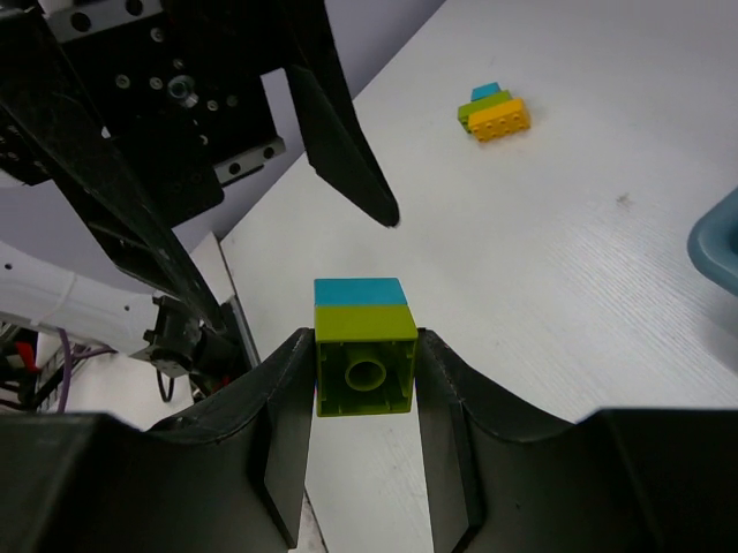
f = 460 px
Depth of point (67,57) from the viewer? It's roughly 16.3 centimetres from the lens.
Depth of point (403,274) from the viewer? It's roughly 54.1 centimetres from the lens.
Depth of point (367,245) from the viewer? It's roughly 59.9 centimetres from the lens.
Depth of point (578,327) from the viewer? It's roughly 39.8 centimetres from the lens.
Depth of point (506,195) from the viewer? It's roughly 50.2 centimetres from the lens.
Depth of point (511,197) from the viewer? It's roughly 49.8 centimetres from the lens.
